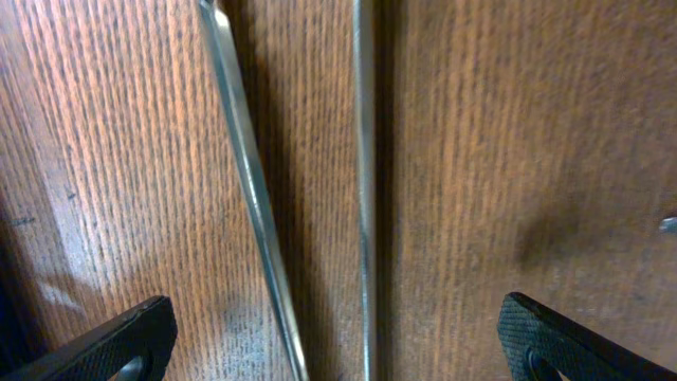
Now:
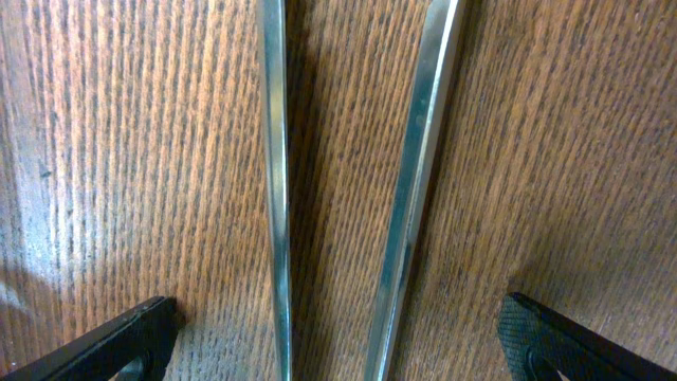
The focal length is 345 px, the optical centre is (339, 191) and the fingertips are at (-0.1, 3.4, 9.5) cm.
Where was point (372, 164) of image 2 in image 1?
[332, 147]
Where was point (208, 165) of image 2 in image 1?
[195, 169]
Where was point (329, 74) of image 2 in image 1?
[279, 75]
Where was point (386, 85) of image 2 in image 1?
[330, 76]
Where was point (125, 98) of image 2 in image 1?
[119, 125]
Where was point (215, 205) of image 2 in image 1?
[207, 202]
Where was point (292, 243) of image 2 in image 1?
[277, 227]
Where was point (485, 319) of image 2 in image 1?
[464, 273]
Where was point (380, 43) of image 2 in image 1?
[317, 41]
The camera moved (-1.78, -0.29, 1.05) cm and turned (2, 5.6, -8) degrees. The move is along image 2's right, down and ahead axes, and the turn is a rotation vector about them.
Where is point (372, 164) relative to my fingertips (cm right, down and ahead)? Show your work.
Same point in image 1: (332, 147)
Lens distortion: small
Corrected for the turn = (332, 147) rotated by (-2, -5.6, 8) degrees = (304, 156)
Shift in x = 304 - 372 = -68 px
Pixels from centre = 304 - 339 = -35 px
Depth = (focal length * move right - pixels from centre * move ahead) / shift = (345 * (-1.78) - (-35) * 1.05) / (-68) = (-614.1 - (-36.75)) / (-68) = -577.35 / (-68) = 8.5 cm
Right of the camera = (x - centre x) * depth / focal length = (372 - 339) * 8.5 / 345 = 0.8 cm
Down from the camera = (y - centre y) * depth / focal length = (164 - 191) * 8.5 / 345 = -0.7 cm
Offset = (right, down, depth) - fingertips = (0.8, -0.7, 8.5) - (-0.1, 3.4, 9.5) = (0.9, -4.1, -1.0) cm
Between the fingers? no
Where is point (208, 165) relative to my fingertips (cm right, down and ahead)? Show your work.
Same point in image 1: (195, 169)
Lens distortion: small
Corrected for the turn = (195, 169) rotated by (-2, -5.6, 8) degrees = (158, 157)
Shift in x = 158 - 208 = -50 px
Pixels from centre = 158 - 339 = -181 px
Depth = (focal length * move right - pixels from centre * move ahead) / shift = (345 * (-1.78) - (-181) * 1.05) / (-50) = (-614.1 - (-190.05)) / (-50) = -424.05 / (-50) = 8.5 cm
Right of the camera = (x - centre x) * depth / focal length = (208 - 339) * 8.5 / 345 = -3.2 cm
Down from the camera = (y - centre y) * depth / focal length = (165 - 191) * 8.5 / 345 = -0.6 cm
Offset = (right, down, depth) - fingertips = (-3.2, -0.6, 8.5) - (-0.1, 3.4, 9.5) = (-3.1, -4.0, -1.0) cm
Between the fingers? no
